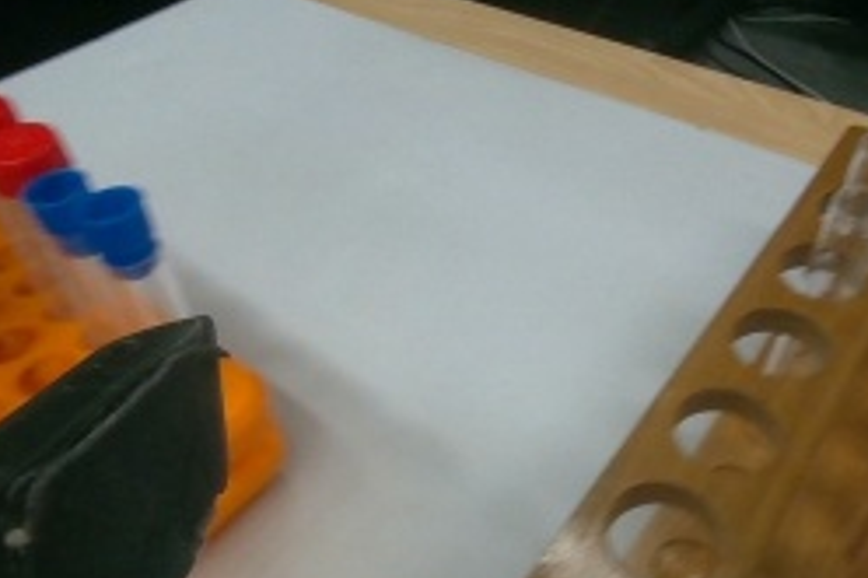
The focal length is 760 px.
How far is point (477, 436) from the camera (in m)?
0.270
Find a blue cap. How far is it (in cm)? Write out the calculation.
Position in the image: (117, 222)
Opposite edges: (105, 190), (132, 277)
Apparent size = sqrt((132 - 105)^2 + (277 - 190)^2) = 91 px
Actual size: about 2.2 cm
Depth = focal length * actual size / apparent size = 760 * 2.2 / 91 = 18.4 cm
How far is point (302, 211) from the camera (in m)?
0.371
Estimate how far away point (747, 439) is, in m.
0.243
